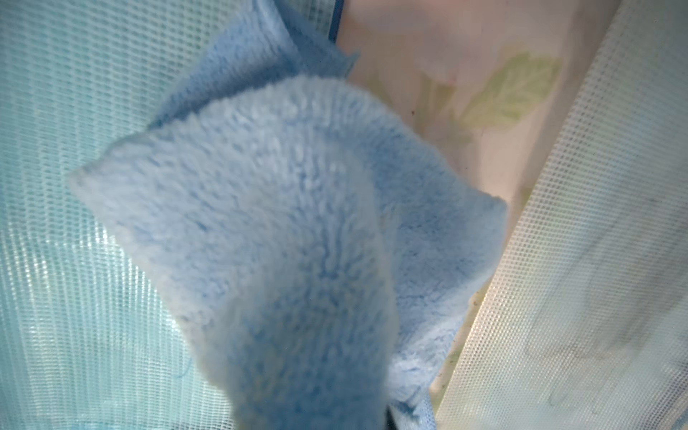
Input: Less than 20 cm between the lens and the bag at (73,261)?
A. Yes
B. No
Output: A.
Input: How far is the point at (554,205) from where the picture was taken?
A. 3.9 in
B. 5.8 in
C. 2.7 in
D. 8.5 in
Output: B.
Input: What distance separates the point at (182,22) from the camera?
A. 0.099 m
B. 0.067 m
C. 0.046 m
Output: A.
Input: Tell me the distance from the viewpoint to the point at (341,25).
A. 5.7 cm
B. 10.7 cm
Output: B.
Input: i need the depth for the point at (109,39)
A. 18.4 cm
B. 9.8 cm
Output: B.
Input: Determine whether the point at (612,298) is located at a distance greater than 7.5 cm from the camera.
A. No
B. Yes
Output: B.
